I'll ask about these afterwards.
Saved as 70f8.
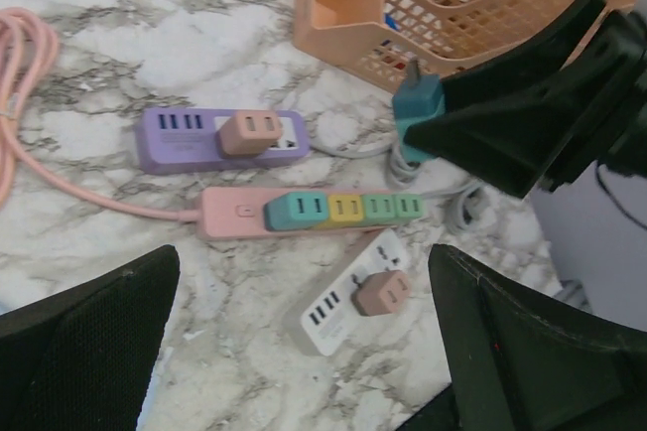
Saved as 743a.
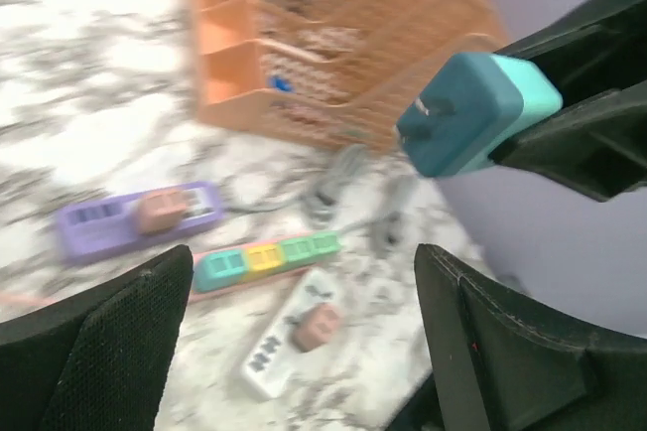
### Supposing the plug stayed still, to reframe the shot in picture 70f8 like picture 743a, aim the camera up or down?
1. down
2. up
1.

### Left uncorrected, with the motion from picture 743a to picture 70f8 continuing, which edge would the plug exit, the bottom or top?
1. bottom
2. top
1.

